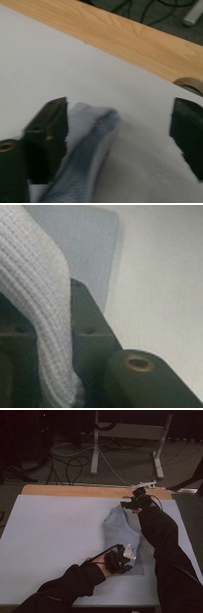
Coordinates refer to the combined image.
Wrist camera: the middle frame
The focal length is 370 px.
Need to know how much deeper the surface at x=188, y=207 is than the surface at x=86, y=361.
About 86 millimetres further away.
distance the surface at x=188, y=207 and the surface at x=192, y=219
I get 6 millimetres.
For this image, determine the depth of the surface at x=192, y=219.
It's about 169 millimetres away.
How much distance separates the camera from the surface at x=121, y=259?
About 154 millimetres.
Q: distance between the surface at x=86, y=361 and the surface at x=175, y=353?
roughly 69 millimetres
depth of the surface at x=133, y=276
153 millimetres from the camera.
